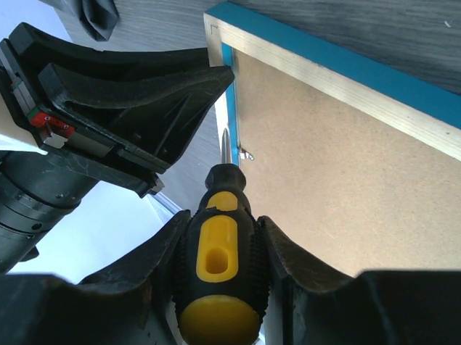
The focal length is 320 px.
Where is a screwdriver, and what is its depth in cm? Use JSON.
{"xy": [220, 293], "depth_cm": 8.9}
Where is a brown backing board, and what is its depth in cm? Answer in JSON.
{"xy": [376, 201], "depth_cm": 20.6}
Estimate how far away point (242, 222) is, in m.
0.110
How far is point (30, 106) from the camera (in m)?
0.141
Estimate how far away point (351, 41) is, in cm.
15.9
